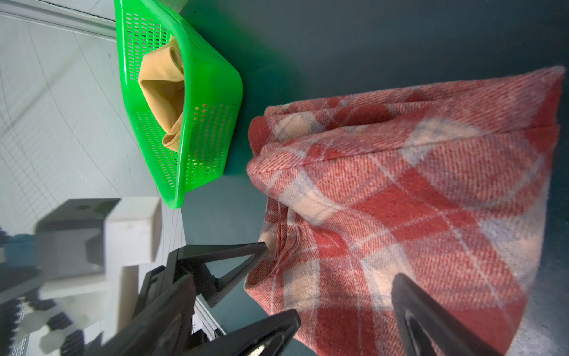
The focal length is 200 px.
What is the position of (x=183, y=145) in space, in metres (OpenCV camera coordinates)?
(-0.138, -0.032, 0.255)

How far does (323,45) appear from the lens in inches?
8.32

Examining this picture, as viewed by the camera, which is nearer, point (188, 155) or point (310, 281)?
point (310, 281)

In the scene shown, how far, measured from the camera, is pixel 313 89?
226 millimetres

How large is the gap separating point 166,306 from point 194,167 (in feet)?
0.866

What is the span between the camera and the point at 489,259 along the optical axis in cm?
10.5

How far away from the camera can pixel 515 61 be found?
0.122 metres

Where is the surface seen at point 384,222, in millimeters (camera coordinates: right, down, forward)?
(63, 32, 135)

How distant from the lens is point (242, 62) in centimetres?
31.0

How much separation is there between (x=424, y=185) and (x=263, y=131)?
0.144 meters

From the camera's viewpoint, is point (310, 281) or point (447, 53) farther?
point (310, 281)

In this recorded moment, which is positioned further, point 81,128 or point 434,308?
point 81,128

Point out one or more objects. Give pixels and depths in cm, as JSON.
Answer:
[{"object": "yellow skirt", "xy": [160, 92], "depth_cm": 25.5}, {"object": "green basket", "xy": [212, 101], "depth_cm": 26.5}]

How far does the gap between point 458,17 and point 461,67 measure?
1.25 inches

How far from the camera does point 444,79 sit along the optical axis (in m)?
0.147

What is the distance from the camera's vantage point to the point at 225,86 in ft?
0.901

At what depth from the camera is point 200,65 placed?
23.2 centimetres

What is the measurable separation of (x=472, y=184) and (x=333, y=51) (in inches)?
6.52
